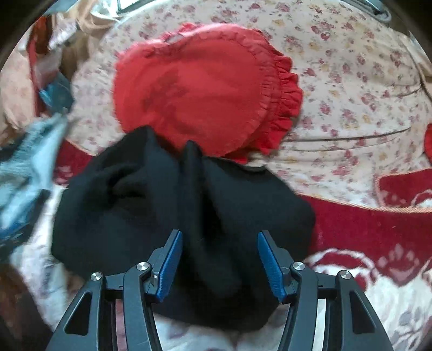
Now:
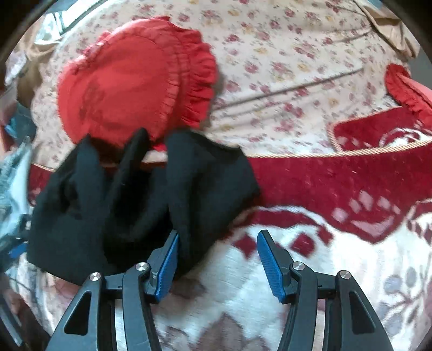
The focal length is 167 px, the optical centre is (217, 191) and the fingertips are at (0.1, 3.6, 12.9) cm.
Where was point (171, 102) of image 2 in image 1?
[256, 124]
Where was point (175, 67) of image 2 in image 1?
[269, 89]
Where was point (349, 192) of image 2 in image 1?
[389, 243]
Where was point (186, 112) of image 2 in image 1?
[264, 137]
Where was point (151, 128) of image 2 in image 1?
[225, 144]
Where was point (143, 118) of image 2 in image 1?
[221, 131]
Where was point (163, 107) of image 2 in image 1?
[247, 127]
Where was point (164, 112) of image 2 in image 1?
[246, 133]
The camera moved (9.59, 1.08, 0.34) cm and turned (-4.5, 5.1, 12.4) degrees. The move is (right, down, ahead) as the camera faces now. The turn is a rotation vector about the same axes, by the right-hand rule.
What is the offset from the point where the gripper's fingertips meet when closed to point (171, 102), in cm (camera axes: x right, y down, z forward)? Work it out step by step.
Same point in image 1: (256, 124)
Lens distortion: too large to triangulate
Depth by eye ≈ 25.5 cm
Right of the camera ≈ -8.1 cm
Down from the camera ≈ -15.6 cm
Offset = (right, down, depth) - fingertips = (-8.1, -15.6, 25.5) - (0.1, 3.6, 12.9) = (-8.2, -19.2, 12.6) cm
Would closing now pinch that exact spot? no
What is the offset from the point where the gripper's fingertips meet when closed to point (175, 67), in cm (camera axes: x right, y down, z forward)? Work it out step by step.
Same point in image 1: (269, 89)
Lens distortion: too large to triangulate
Depth by eye ≈ 21.5 cm
Right of the camera ≈ -7.0 cm
Down from the camera ≈ -20.8 cm
Offset = (right, down, depth) - fingertips = (-7.0, -20.8, 21.5) - (0.1, 3.6, 12.9) = (-7.1, -24.4, 8.6) cm
Would closing now pinch that exact spot? no
